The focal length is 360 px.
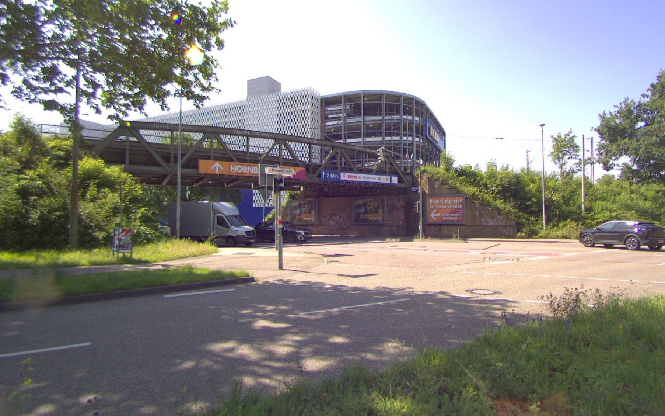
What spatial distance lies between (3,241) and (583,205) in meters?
44.4

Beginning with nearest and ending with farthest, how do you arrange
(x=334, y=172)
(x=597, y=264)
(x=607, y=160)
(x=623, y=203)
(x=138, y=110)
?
(x=138, y=110), (x=597, y=264), (x=334, y=172), (x=623, y=203), (x=607, y=160)

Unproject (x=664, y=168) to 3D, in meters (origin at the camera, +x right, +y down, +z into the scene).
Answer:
(43.77, -5.02, 46.71)

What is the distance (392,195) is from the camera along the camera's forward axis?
3890 cm

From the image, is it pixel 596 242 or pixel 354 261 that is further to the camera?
pixel 596 242

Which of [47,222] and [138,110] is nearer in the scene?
[138,110]

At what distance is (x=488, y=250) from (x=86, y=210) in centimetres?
2019

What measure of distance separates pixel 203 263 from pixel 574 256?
15099mm

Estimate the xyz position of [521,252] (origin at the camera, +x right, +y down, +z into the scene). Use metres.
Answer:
(9.07, 2.05, 17.15)

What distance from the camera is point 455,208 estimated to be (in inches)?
1409

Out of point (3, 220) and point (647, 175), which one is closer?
point (3, 220)

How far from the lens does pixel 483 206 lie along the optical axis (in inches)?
1372

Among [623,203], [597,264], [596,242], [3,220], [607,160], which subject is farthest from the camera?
[607,160]

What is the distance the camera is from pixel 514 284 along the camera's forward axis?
28.6ft

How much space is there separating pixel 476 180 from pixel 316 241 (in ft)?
68.3

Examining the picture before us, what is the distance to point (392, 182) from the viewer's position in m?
37.9

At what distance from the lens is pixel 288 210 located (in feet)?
145

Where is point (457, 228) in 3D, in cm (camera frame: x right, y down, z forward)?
(1248, 198, 3581)

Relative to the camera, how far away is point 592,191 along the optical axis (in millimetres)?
40580

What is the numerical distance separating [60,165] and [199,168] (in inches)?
338

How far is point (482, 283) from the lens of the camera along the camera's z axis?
8.81 m

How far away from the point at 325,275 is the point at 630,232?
19273mm

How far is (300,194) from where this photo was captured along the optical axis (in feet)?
144
